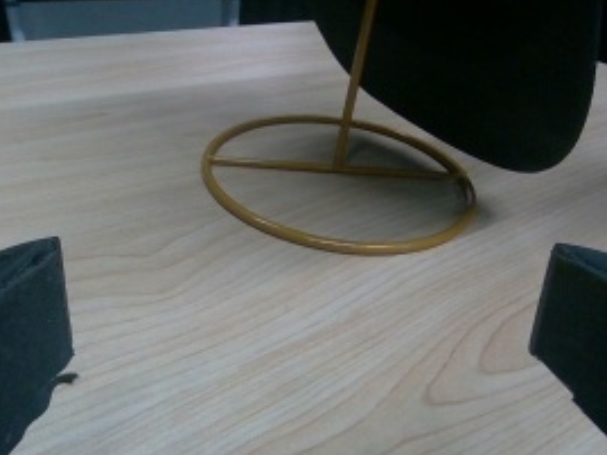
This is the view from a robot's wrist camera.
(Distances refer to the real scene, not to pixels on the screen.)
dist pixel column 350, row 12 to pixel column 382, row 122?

4.8 inches

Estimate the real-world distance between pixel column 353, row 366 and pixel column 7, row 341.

5.2 inches

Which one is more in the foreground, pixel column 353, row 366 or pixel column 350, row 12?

Pixel column 353, row 366

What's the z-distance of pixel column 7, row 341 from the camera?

2.6 inches

